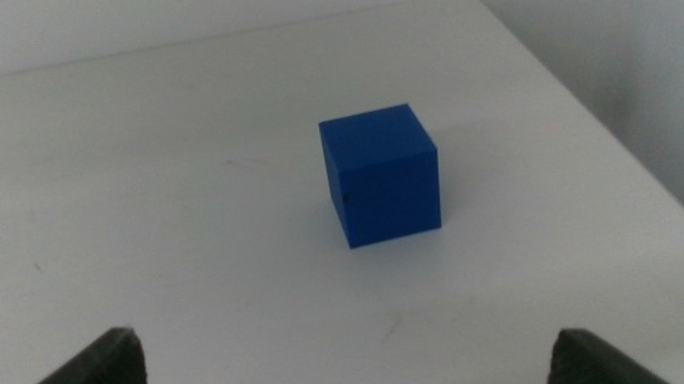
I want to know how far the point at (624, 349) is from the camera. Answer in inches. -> 10.9 inches
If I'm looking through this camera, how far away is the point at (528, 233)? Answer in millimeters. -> 344 millimeters
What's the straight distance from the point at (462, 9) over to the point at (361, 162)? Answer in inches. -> 13.0 inches
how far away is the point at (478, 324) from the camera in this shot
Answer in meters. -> 0.297 meters
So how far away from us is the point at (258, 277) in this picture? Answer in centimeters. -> 34.1 centimeters
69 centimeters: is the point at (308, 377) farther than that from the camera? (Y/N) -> N
